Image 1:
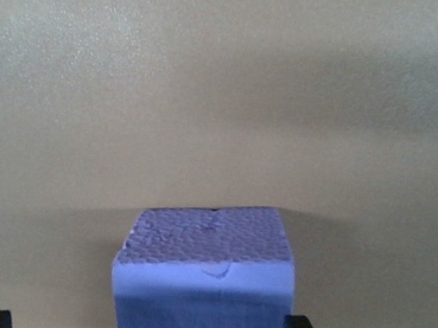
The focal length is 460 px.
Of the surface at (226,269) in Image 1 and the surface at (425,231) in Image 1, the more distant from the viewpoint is the surface at (425,231) in Image 1.
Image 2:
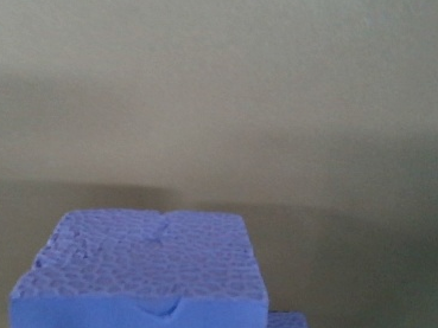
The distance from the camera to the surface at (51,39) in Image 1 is 18.6 cm.
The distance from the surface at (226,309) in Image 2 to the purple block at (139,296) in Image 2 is 2.0 cm.
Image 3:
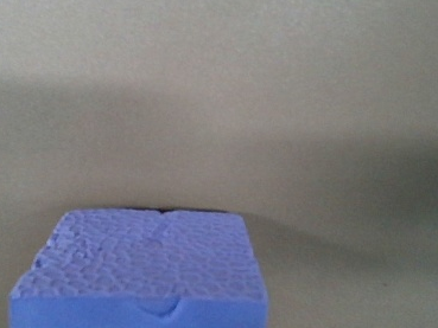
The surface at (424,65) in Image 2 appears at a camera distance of 20.6 cm.
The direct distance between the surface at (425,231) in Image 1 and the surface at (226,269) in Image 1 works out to 10.1 cm.
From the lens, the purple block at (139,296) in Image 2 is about 9.9 cm away.
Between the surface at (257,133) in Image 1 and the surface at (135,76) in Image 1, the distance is 5.6 cm.
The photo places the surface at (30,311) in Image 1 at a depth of 21.7 cm.
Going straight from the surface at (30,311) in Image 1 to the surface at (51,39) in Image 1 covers 13.0 cm.
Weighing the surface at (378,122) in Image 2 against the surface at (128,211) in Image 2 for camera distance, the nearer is the surface at (128,211) in Image 2.
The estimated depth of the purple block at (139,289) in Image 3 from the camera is 10.1 cm.
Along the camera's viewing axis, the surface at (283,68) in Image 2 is 20.0 cm out.
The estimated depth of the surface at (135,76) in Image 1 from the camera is 18.9 cm.
